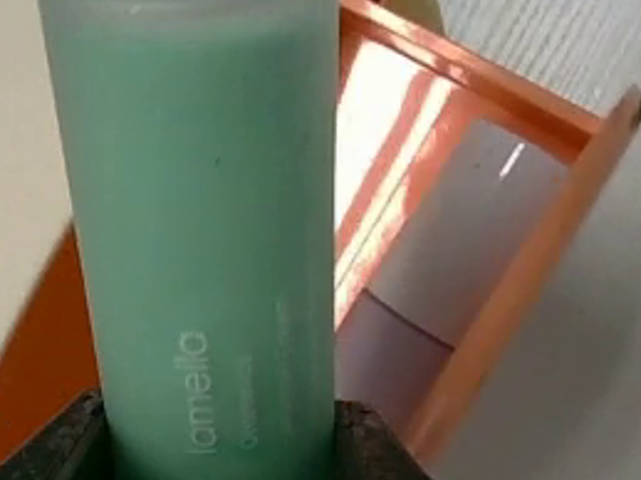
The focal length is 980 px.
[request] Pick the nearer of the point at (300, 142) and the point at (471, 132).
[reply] the point at (300, 142)
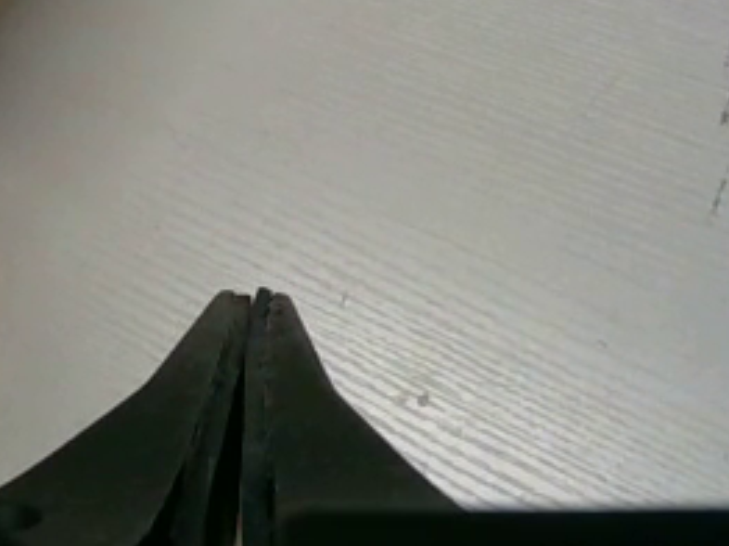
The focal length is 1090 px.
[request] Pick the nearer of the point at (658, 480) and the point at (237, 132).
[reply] the point at (658, 480)
